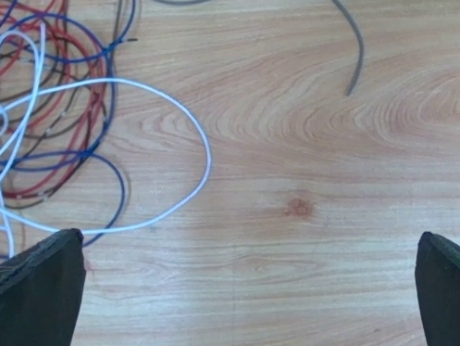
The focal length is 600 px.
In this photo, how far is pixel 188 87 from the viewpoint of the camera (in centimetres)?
36.2

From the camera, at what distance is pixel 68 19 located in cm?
35.2

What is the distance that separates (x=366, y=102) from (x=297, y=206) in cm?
7.5

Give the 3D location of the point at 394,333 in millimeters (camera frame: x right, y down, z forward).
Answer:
(99, 96, 358)

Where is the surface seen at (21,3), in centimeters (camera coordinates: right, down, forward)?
(-12.4, -10.0, 36.2)

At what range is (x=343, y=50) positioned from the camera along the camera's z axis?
0.362 meters

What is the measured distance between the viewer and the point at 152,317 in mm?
360

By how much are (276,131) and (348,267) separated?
0.093m

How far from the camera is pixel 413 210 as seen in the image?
1.177ft

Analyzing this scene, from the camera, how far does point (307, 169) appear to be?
0.360 m

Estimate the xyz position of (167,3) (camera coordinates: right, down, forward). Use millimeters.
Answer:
(-37, -101, 362)

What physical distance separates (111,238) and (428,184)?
193 millimetres

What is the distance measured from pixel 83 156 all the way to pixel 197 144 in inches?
2.64

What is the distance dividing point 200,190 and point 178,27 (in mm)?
99

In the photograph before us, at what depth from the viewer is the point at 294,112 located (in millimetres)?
361

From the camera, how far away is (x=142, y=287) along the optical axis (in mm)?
360

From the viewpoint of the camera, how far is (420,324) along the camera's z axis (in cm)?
35.7

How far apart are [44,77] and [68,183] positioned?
64 millimetres
